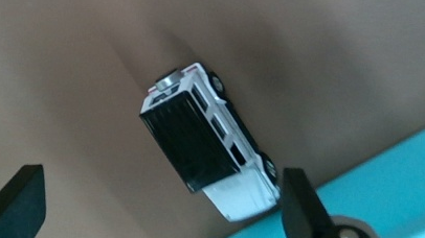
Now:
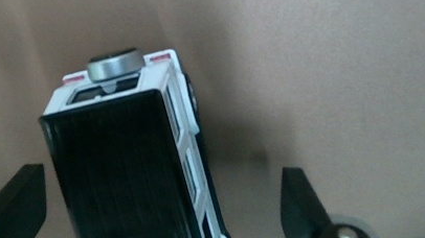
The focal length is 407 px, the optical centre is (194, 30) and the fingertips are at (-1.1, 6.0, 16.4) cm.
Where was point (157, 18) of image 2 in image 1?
[188, 45]
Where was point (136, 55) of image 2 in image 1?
[177, 72]
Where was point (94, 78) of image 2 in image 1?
[160, 89]
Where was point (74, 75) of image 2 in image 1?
[155, 86]
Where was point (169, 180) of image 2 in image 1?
[205, 132]
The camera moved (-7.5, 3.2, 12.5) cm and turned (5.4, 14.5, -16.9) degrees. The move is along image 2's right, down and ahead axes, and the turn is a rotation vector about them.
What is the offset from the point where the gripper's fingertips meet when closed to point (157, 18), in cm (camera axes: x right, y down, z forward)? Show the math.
In image 1: (188, 45)
Lens distortion: small
With the camera's turn undone = (188, 45) rotated by (-5.4, -14.5, 16.9) degrees = (73, 66)
Shift in x = 73 - 157 = -84 px
Pixels from centre = 73 - 194 = -121 px
Depth = (focal length · move right - pixels from centre · move ahead) / shift = (407 · (-7.5) - (-121) · 12.5) / (-84) = (-3052.5 - (-1512.5)) / (-84) = -1540 / (-84) = 18.3 cm
Right of the camera = (x - centre x) · depth / focal length = (157 - 194) · 18.3 / 407 = -1.7 cm
Down from the camera = (y - centre y) · depth / focal length = (18 - 30) · 18.3 / 407 = -0.5 cm
From the fingertips = (right, down, depth) - fingertips = (-1.7, -0.5, 18.3) - (-1.1, 6.0, 16.4) = (-0.6, -6.5, 1.9) cm
Between the fingers? no
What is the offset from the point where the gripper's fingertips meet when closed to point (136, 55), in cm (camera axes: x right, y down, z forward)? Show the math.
In image 1: (177, 72)
Lens distortion: small
With the camera's turn undone = (177, 72) rotated by (-5.4, -14.5, 16.9) degrees = (52, 91)
Shift in x = 52 - 136 = -84 px
Pixels from centre = 52 - 194 = -142 px
Depth = (focal length · move right - pixels from centre · move ahead) / shift = (407 · (-7.5) - (-142) · 12.5) / (-84) = (-3052.5 - (-1775)) / (-84) = -1277.5 / (-84) = 15.2 cm
Right of the camera = (x - centre x) · depth / focal length = (136 - 194) · 15.2 / 407 = -2.2 cm
Down from the camera = (y - centre y) · depth / focal length = (55 - 30) · 15.2 / 407 = 0.9 cm
From the fingertips = (right, down, depth) - fingertips = (-2.2, 0.9, 15.2) - (-1.1, 6.0, 16.4) = (-1.1, -5.1, -1.2) cm
Between the fingers? no
